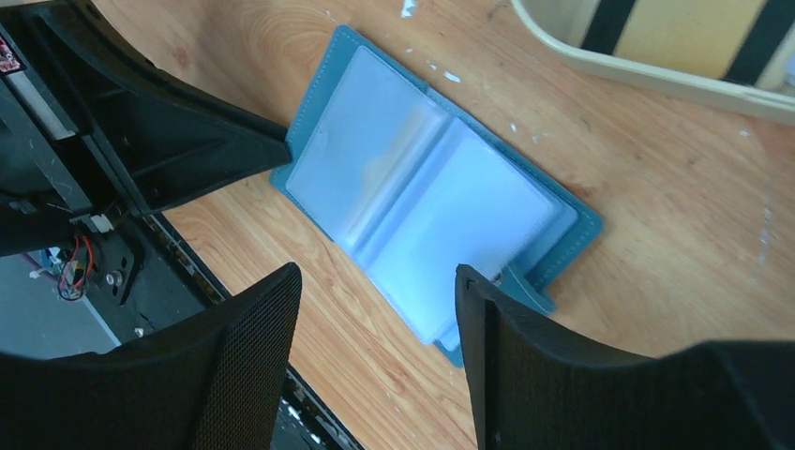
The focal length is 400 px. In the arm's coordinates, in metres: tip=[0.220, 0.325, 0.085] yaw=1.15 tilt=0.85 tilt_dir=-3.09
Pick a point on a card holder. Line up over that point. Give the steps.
Card holder: pixel (422, 197)
Spot straight below the gripper: (433, 249)
Error right in the picture ≈ -0.007 m
Error up in the picture ≈ 0.025 m
Picture right, in the arm's axes = (cos(yaw), sin(yaw)) = (cos(1.15), sin(1.15)) = (0.408, 0.913)
Picture up, in the arm's axes = (-sin(yaw), cos(yaw)) = (-0.913, 0.408)
Move = error right · picture right + error up · picture up = -0.007 · (0.408, 0.913) + 0.025 · (-0.913, 0.408) = (-0.026, 0.004) m
Goal = tip + move = (0.220, 0.325) + (-0.026, 0.004) = (0.194, 0.329) m
Distance to move = √((-0.026)² + 0.004²) = 0.026 m
Lined up before moving (within 0.02 m)? 0.026 ≥ 0.02, so no
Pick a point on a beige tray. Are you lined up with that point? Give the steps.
Beige tray: pixel (609, 70)
Spot straight below the gripper: (433, 249)
Error right in the picture ≈ 0.072 m
Error up in the picture ≈ 0.072 m
Picture right, in the arm's axes = (cos(yaw), sin(yaw)) = (cos(1.15), sin(1.15)) = (0.408, 0.913)
Picture up, in the arm's axes = (-sin(yaw), cos(yaw)) = (-0.913, 0.408)
Move = error right · picture right + error up · picture up = 0.072 · (0.408, 0.913) + 0.072 · (-0.913, 0.408) = (-0.036, 0.095) m
Goal = tip + move = (0.220, 0.325) + (-0.036, 0.095) = (0.184, 0.420) m
Distance to move = √((-0.036)² + 0.095²) = 0.102 m
Lined up (within 0.02 m)? 0.102 ≥ 0.02, so no
